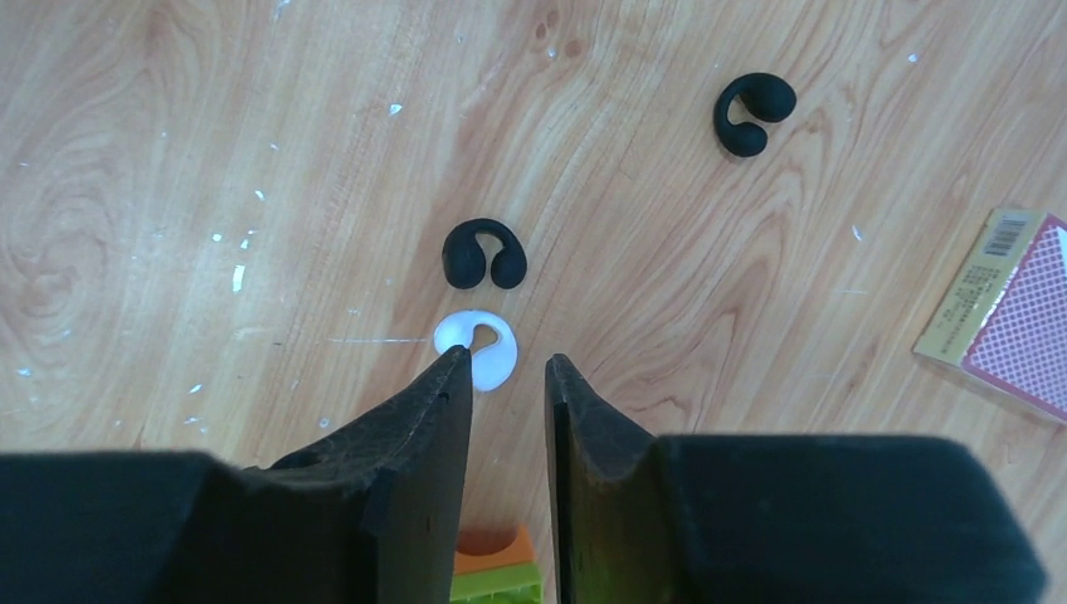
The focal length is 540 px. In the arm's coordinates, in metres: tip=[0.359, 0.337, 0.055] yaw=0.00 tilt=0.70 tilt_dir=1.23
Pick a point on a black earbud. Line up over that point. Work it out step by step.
Black earbud: at (768, 97)
Spot straight below the gripper: (485, 331)
Gap right in the image: about 0.093 m
Gap up in the image: about 0.075 m
Image right, in the arm's axes = (cos(yaw), sin(yaw)) = (cos(0.00), sin(0.00)) = (1.000, 0.000)
Image up, in the arm's axes = (-sin(yaw), cos(yaw)) = (0.000, 1.000)
Move = gap right * image right + gap up * image up = 0.093 * (1.000, 0.000) + 0.075 * (0.000, 1.000) = (0.093, 0.075) m
New position = tip + move = (0.359, 0.337) + (0.093, 0.075) = (0.452, 0.412) m
Length of the move = sqrt(0.093^2 + 0.075^2) = 0.119 m
Lined up already (within 0.02 m)? 0.119 >= 0.02, so no
